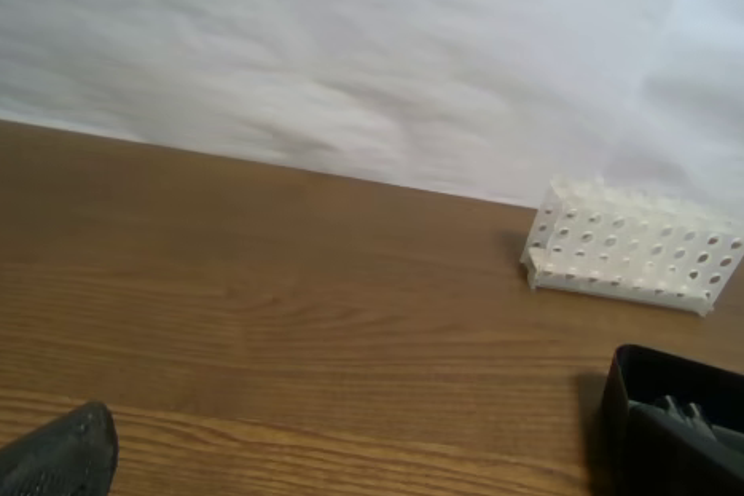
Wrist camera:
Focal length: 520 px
Operator: Can the hand, opened 0.07 meters, get around the white perforated plastic rack at x=623, y=244? Write 1 for yes and 0 for no.
Robot: 0
